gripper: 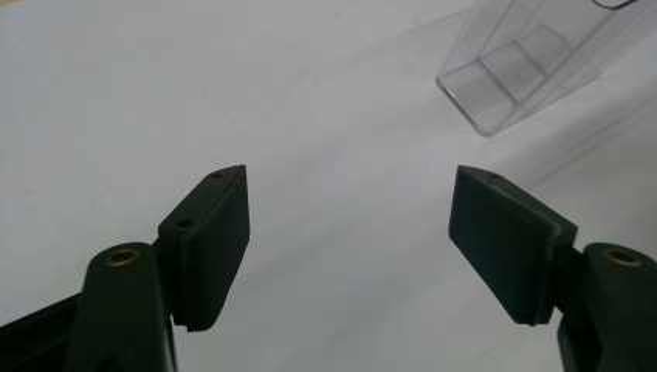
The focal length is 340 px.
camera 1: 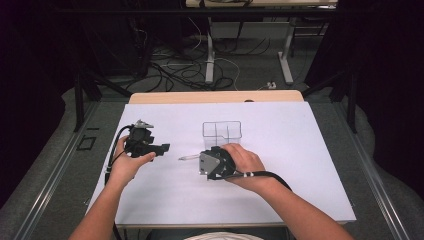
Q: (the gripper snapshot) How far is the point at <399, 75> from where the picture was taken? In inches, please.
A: 9.8 inches
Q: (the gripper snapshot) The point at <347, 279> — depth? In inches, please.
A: 7.3 inches
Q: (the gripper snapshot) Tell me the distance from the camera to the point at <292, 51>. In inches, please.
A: 9.8 inches
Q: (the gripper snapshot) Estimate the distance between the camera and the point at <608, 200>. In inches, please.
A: 8.6 inches
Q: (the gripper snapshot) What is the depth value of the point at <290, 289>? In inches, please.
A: 7.1 inches
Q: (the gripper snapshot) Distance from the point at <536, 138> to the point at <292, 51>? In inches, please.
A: 7.3 inches
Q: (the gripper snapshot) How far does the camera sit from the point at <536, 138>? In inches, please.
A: 9.2 inches
